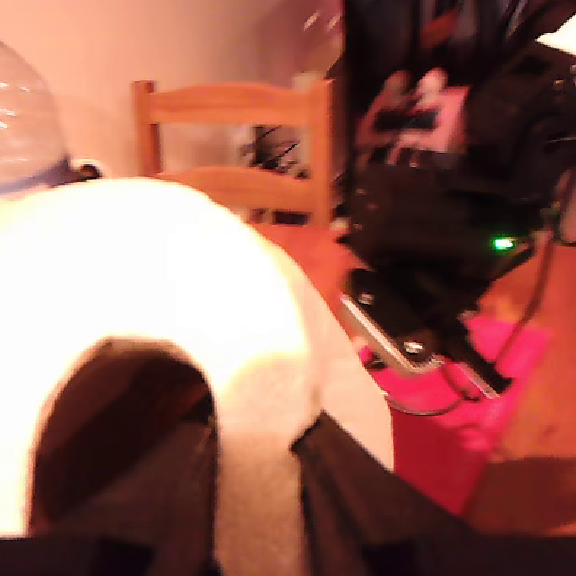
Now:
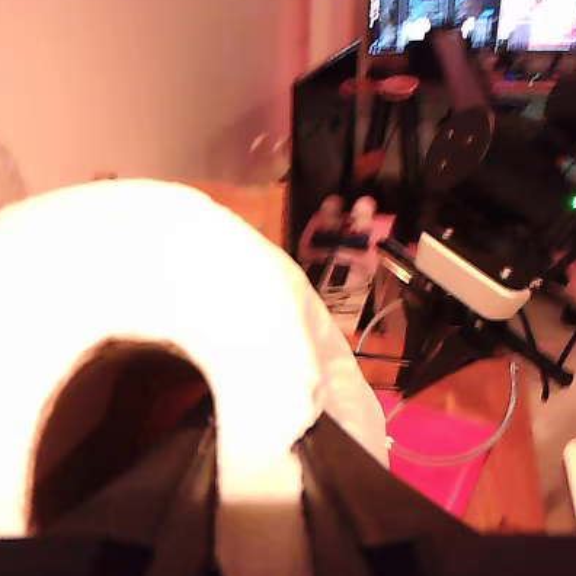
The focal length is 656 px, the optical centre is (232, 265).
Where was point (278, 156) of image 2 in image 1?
[333, 35]
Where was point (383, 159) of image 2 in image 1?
[456, 22]
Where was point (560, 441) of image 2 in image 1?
out of view
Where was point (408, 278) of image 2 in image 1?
hidden
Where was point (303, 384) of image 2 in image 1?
moved
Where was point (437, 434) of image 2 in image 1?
[485, 341]
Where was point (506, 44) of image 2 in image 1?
out of view
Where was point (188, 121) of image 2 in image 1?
[232, 7]
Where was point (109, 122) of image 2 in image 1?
[146, 21]
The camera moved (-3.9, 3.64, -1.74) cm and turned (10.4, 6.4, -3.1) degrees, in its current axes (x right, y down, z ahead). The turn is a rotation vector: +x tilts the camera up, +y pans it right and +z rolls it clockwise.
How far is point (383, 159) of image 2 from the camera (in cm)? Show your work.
In image 1: (456, 22)
Lens distortion: small
Corrected for the turn = (456, 22) rotated by (-10.4, -6.4, 3.1) degrees = (377, 165)
Disparity in x = 377 - 383 = -6 px, too small to triangulate
Estimated depth ≈ 332.0 cm
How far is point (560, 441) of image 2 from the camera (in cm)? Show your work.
In image 1: out of view, so can't triangulate
Estimated depth ≈ 68.1 cm
